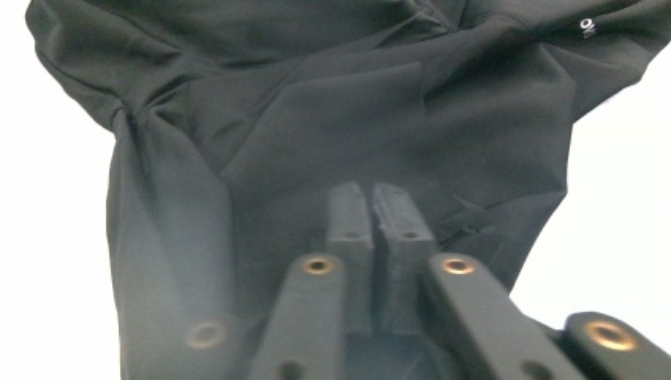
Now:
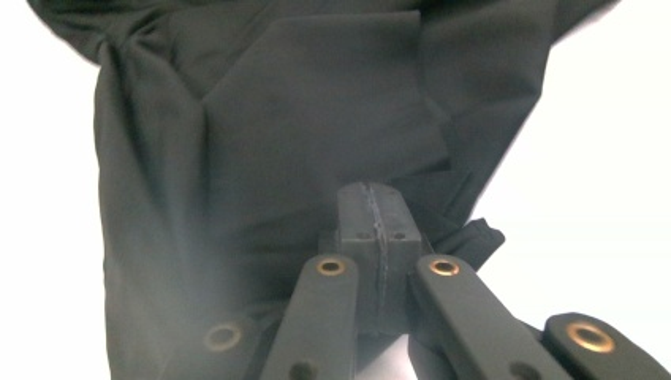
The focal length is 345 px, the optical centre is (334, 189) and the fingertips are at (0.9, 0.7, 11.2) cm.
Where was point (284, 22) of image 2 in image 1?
[295, 86]
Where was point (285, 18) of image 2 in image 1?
[299, 83]
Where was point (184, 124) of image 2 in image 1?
[203, 197]
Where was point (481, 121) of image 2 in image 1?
[509, 212]
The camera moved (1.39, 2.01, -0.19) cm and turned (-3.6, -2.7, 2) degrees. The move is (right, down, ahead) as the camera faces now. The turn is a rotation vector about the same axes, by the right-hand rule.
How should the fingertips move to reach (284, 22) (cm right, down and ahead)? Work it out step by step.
In image 1: (295, 86)
Lens distortion: small
With the camera's turn undone = (295, 86) rotated by (3.6, 2.7, -2) degrees = (307, 64)
Shift in y = 64 - 22 = 42 px
Pixels from centre = 64 - 189 = -125 px
Depth = (focal length * move down - pixels from centre * move ahead) / shift = (345 * 2.01 - (-125) * (-0.19)) / 42 = (693.45 - 23.75) / 42 = 669.7 / 42 = 15.9 cm
Right of the camera = (x - centre x) * depth / focal length = (284 - 334) * 15.9 / 345 = -2.3 cm
Down from the camera = (y - centre y) * depth / focal length = (22 - 189) * 15.9 / 345 = -7.7 cm
Offset = (right, down, depth) - fingertips = (-2.3, -7.7, 15.9) - (0.9, 0.7, 11.2) = (-3.2, -8.4, 4.7) cm
Between the fingers? no
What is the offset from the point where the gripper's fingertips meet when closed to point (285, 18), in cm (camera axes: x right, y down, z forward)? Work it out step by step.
In image 1: (299, 83)
Lens distortion: small
With the camera's turn undone = (299, 83) rotated by (3.6, 2.7, -2) degrees = (311, 60)
Shift in y = 60 - 18 = 42 px
Pixels from centre = 60 - 189 = -129 px
Depth = (focal length * move down - pixels from centre * move ahead) / shift = (345 * 2.01 - (-129) * (-0.19)) / 42 = (693.45 - 24.51) / 42 = 668.94 / 42 = 15.9 cm
Right of the camera = (x - centre x) * depth / focal length = (285 - 334) * 15.9 / 345 = -2.3 cm
Down from the camera = (y - centre y) * depth / focal length = (18 - 189) * 15.9 / 345 = -7.9 cm
Offset = (right, down, depth) - fingertips = (-2.3, -7.9, 15.9) - (0.9, 0.7, 11.2) = (-3.2, -8.6, 4.7) cm
Between the fingers? no
